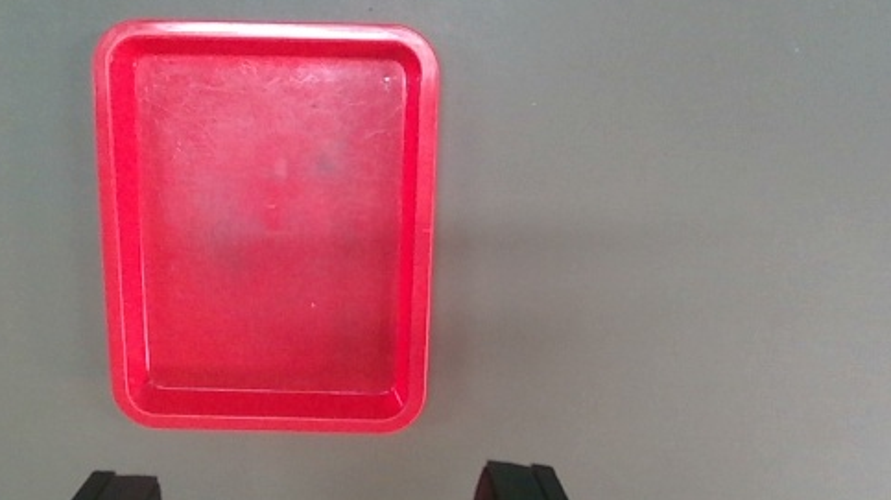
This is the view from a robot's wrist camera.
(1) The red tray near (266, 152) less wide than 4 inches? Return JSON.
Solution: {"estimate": false}
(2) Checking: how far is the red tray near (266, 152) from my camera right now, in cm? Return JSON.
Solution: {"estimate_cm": 58.2}
